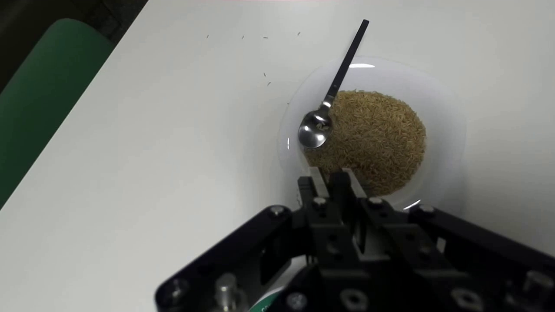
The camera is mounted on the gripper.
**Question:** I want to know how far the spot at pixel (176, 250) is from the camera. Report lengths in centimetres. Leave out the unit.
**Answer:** 38.6

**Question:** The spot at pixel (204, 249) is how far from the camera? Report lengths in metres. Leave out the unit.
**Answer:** 0.381

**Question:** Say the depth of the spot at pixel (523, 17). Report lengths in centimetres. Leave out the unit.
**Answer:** 42.9

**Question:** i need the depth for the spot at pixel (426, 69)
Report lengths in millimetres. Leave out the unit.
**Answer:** 423

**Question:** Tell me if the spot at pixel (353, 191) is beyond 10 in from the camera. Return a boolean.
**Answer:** false

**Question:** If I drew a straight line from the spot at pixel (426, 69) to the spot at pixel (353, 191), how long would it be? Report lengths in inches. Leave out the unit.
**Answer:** 14.2

